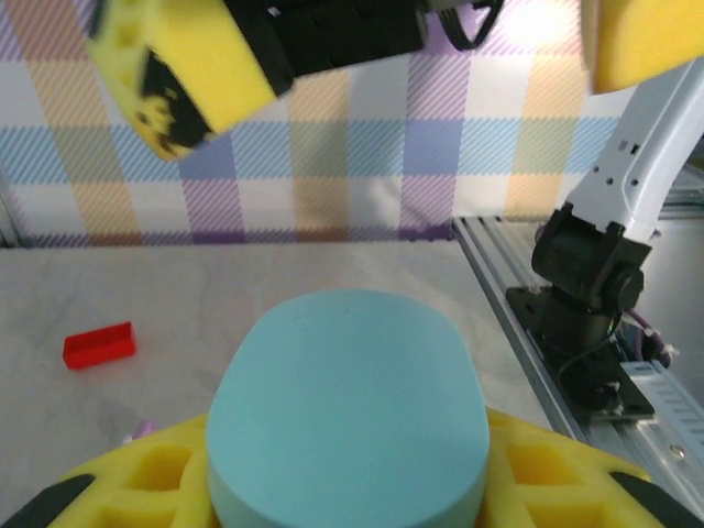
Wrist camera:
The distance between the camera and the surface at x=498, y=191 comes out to 711 mm.
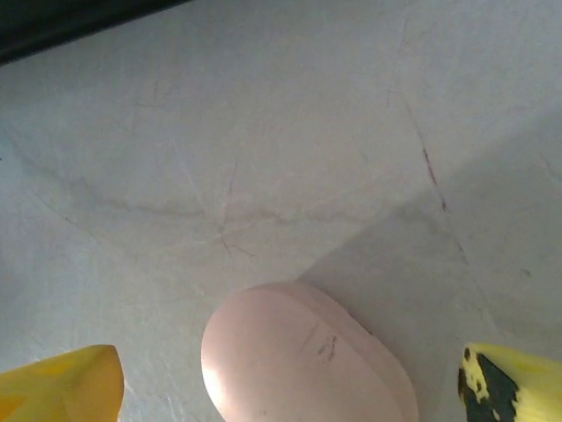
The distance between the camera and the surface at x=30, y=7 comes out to 154 mm.
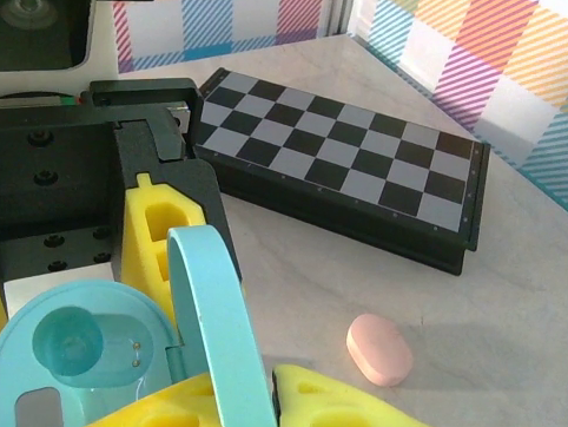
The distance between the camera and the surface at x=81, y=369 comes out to 95 mm.
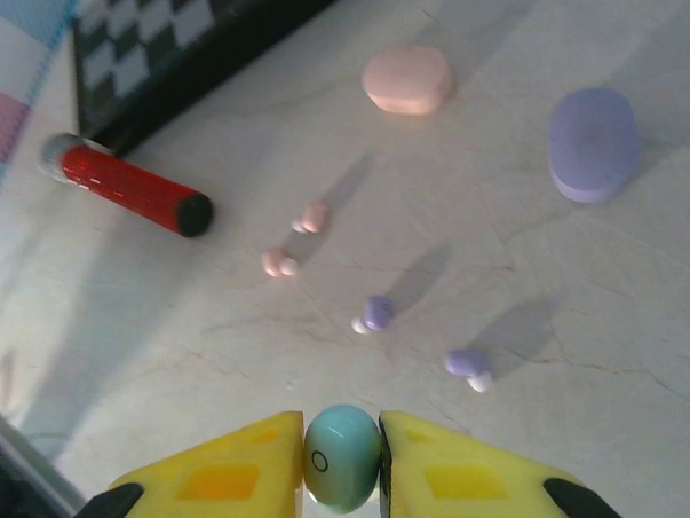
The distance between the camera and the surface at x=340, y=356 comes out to 294 mm.
